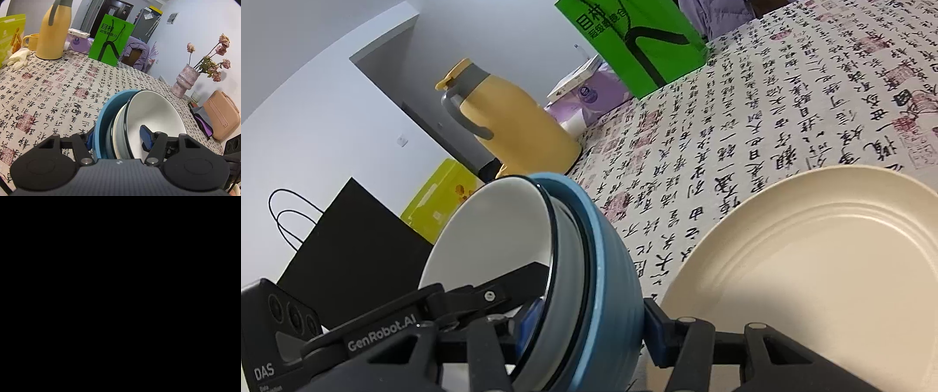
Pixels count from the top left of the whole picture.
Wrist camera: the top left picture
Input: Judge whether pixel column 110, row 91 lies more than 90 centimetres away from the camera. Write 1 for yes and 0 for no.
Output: 0
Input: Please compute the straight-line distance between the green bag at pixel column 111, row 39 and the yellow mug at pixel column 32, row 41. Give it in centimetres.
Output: The real-world distance between the green bag at pixel column 111, row 39 and the yellow mug at pixel column 32, row 41 is approximately 44.6 centimetres.
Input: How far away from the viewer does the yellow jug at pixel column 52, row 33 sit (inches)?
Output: The z-distance from the camera to the yellow jug at pixel column 52, row 33 is 13.6 inches.
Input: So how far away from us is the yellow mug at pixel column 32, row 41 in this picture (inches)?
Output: The z-distance from the camera to the yellow mug at pixel column 32, row 41 is 15.5 inches.
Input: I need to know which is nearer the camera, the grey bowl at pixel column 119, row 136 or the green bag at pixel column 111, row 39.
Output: Of the grey bowl at pixel column 119, row 136 and the green bag at pixel column 111, row 39, the camera is closer to the grey bowl.
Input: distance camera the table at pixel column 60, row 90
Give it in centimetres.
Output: From the lens, the table at pixel column 60, row 90 is about 32.0 centimetres away.
